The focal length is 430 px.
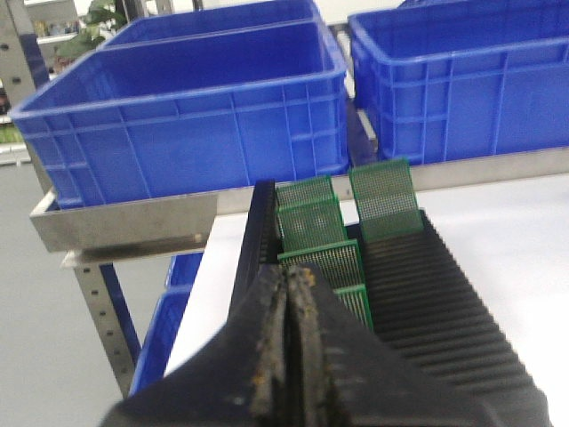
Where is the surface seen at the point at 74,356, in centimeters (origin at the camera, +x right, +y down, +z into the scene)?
(-70.0, 53.9, 146.0)

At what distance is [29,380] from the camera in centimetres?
138.7

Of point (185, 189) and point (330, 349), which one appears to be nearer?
point (330, 349)

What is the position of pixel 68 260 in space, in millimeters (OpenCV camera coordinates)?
(-323, 99, 655)

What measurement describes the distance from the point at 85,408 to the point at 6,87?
3.222 feet

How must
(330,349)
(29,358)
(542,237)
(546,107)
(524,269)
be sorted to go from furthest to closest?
(29,358)
(546,107)
(542,237)
(524,269)
(330,349)

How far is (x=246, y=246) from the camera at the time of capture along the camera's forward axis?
33.5cm

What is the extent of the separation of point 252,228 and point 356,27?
18.73 inches

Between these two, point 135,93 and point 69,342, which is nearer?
point 135,93

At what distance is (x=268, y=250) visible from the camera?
0.33m

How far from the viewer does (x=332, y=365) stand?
0.07 meters

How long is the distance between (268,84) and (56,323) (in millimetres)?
1522

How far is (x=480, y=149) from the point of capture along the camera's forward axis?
58.3cm

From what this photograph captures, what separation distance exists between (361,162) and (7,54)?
0.54 metres

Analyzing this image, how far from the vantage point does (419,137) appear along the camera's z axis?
57.0 centimetres

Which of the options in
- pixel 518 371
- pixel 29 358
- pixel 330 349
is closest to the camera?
pixel 330 349

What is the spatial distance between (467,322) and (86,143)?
47.7cm

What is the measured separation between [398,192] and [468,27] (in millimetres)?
507

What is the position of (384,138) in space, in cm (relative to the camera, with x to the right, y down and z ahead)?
(13.7, -7.6, 60.2)

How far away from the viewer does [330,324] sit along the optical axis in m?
0.08

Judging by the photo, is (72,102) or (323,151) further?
(72,102)

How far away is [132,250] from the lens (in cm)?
64.3

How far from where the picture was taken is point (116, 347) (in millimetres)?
854
